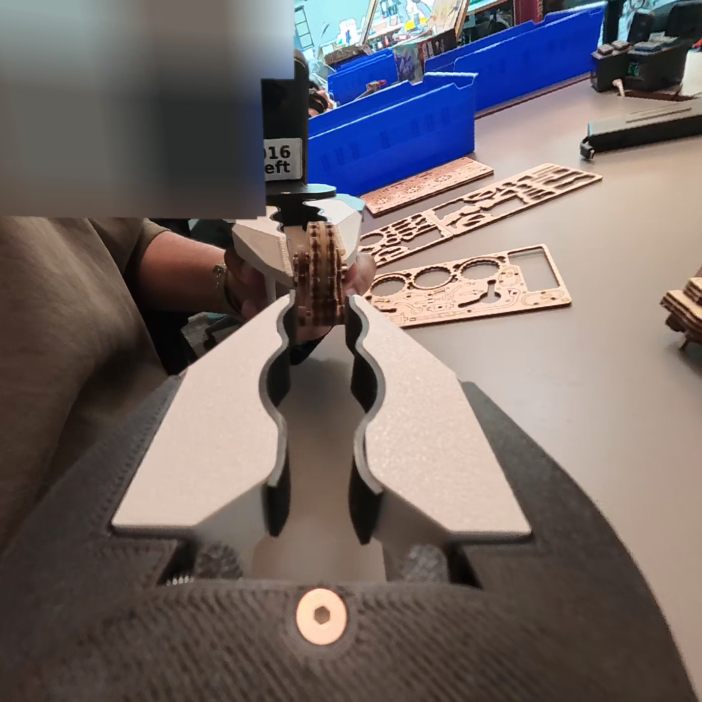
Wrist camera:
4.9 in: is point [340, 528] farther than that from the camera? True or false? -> true
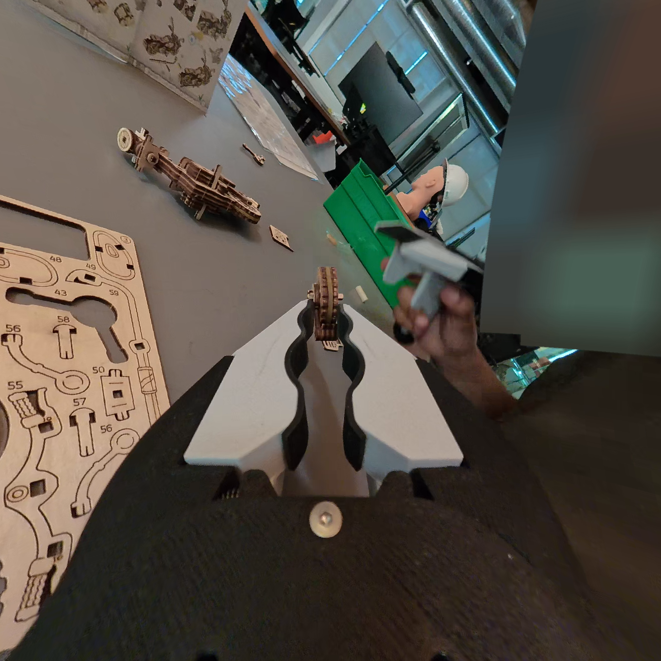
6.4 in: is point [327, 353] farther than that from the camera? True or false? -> true
